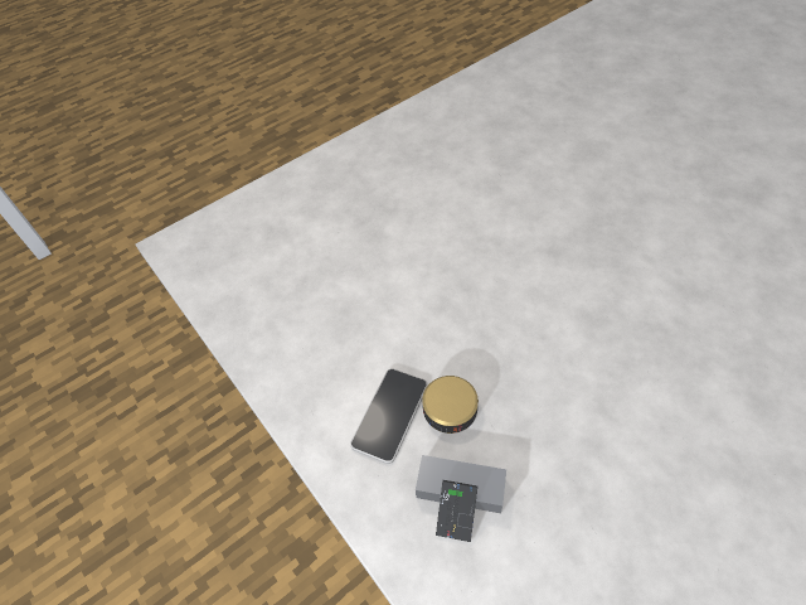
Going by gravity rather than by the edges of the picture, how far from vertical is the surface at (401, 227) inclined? 90 degrees
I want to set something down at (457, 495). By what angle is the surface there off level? 38 degrees
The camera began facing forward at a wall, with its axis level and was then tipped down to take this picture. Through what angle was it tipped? 53 degrees
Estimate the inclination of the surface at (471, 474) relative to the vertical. 90 degrees
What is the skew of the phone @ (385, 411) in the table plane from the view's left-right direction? 67 degrees
